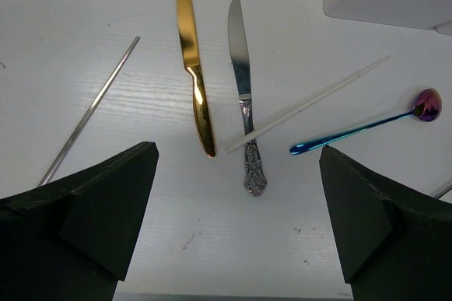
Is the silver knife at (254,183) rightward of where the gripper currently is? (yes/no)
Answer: Yes
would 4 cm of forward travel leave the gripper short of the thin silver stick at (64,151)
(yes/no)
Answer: Yes
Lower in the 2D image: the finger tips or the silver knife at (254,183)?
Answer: The silver knife at (254,183)
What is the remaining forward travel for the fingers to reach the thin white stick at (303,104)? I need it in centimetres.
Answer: 16.1 cm
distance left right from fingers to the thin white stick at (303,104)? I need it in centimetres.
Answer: Right by 6.9 cm
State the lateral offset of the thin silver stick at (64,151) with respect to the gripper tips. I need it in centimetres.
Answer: Left by 19.5 cm
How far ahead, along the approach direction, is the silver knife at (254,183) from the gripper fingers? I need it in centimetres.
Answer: 8.4 cm
